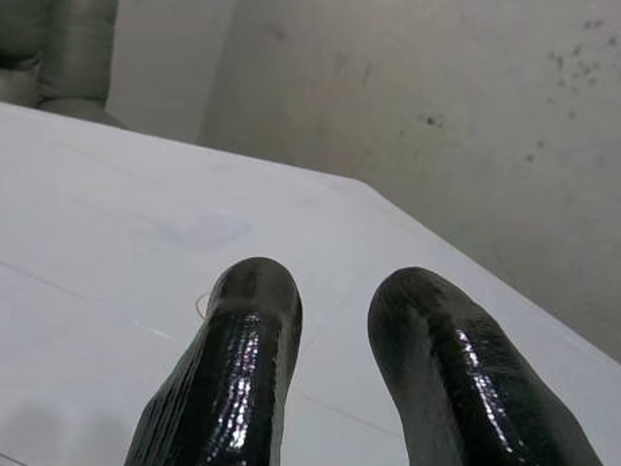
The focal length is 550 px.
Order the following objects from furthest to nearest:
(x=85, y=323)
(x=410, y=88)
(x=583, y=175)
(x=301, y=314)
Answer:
(x=410, y=88) > (x=583, y=175) > (x=85, y=323) > (x=301, y=314)

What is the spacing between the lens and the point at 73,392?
248mm

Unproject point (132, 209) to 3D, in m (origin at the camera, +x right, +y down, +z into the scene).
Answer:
(-0.150, -0.020, 0.463)

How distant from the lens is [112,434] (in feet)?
0.768

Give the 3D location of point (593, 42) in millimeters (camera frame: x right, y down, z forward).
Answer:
(393, -264, 769)

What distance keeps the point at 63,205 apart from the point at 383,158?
66.8 centimetres

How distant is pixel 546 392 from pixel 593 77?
82.0 cm

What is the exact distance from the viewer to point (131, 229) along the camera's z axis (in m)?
0.426

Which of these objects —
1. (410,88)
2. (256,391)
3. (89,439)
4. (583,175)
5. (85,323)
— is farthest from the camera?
(410,88)

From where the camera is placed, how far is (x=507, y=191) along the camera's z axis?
82.9 cm

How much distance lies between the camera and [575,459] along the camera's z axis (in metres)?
0.060

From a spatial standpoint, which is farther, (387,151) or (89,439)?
(387,151)

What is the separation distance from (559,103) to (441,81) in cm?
19.6

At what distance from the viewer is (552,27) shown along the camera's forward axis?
31.59 inches

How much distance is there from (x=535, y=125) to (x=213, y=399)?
2.757 feet

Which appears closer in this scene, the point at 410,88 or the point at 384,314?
the point at 384,314

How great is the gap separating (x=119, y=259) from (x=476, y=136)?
64.7cm

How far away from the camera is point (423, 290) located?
8.8 centimetres

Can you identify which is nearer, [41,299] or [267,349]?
[267,349]

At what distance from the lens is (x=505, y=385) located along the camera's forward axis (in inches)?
2.58

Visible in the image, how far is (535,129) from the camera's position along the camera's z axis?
80.9cm

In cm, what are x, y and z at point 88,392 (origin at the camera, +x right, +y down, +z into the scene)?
(-10.3, 7.4, 25.1)

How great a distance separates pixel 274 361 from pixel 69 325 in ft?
0.841
